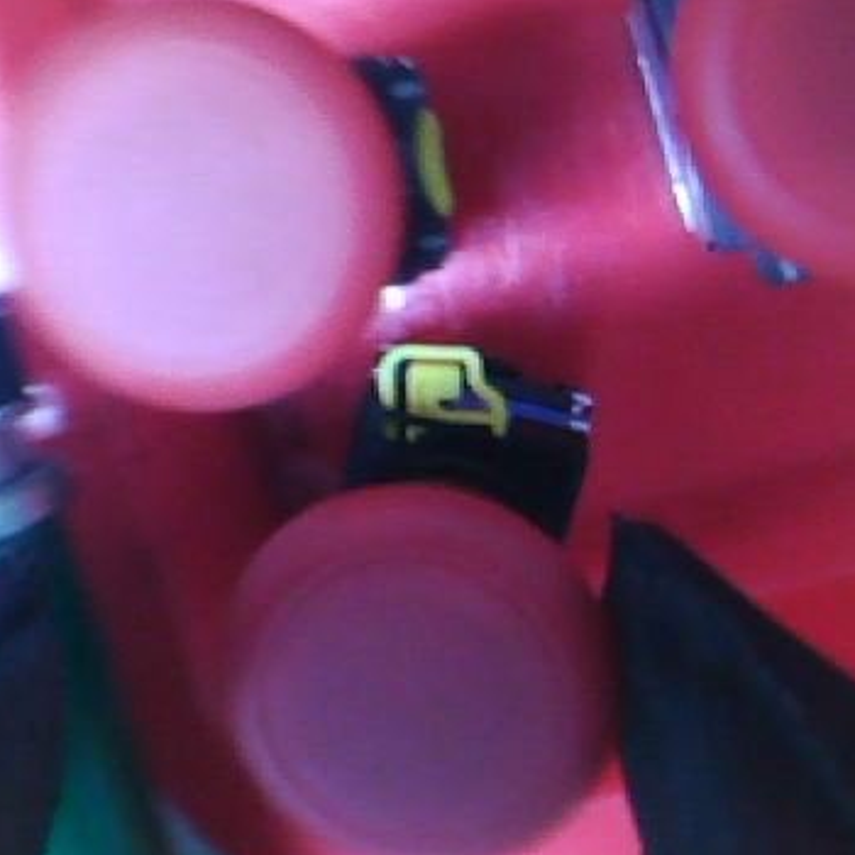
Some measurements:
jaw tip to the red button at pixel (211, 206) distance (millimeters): 43
